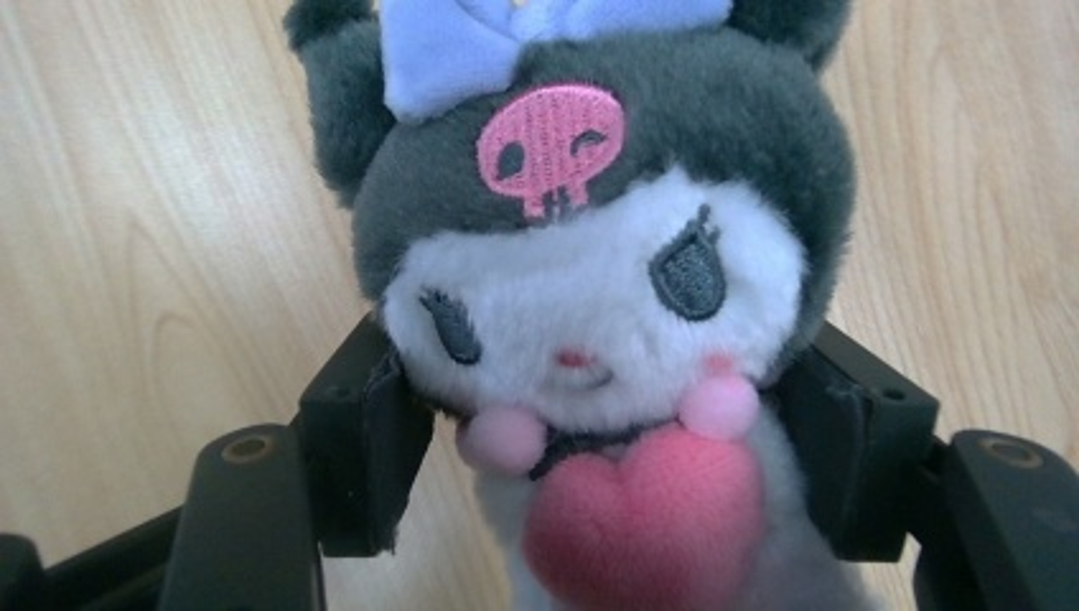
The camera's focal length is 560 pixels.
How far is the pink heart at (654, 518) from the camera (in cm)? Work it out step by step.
Physical span: about 3.0 cm
Edge pixels: (528, 518), (762, 518)
Apparent span = 762 - 528 = 234 px
Distance = focal length * physical span / apparent span = 560 * 3.0 / 234 = 7.2 cm
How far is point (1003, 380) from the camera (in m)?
0.155
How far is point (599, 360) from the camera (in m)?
0.070
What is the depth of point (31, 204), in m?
0.167
